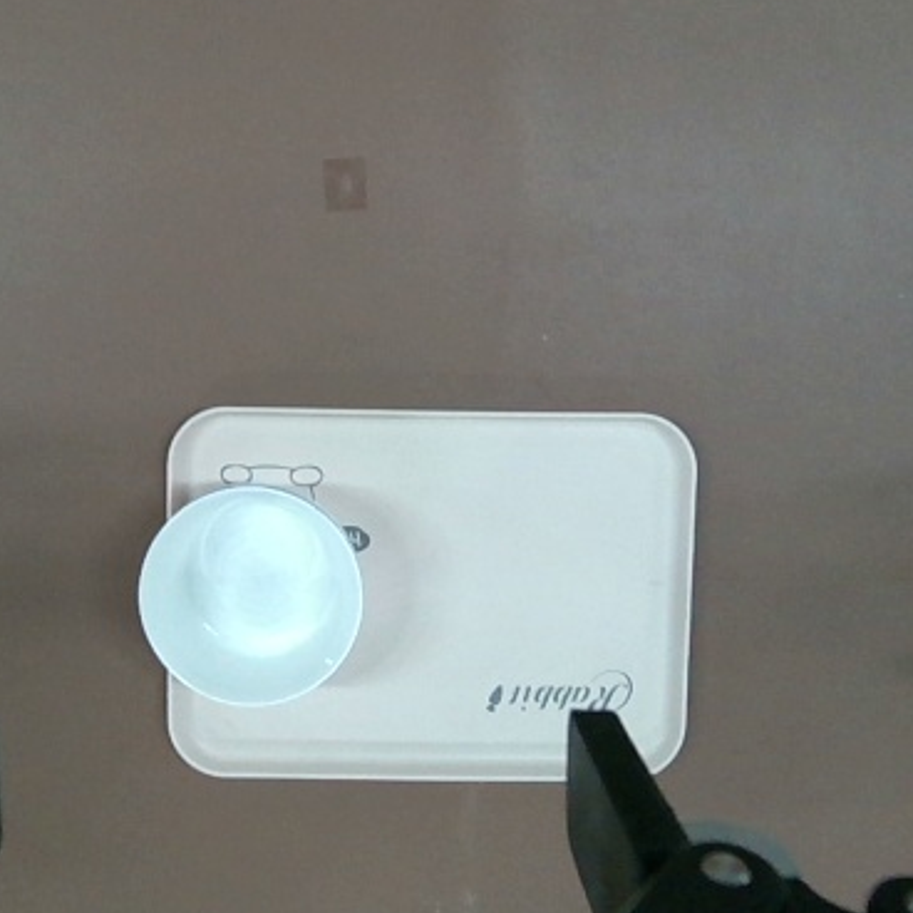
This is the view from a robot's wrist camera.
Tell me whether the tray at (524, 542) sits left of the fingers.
no
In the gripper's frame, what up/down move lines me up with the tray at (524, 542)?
down: 7.5 centimetres
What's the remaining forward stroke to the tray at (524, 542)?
39.4 centimetres
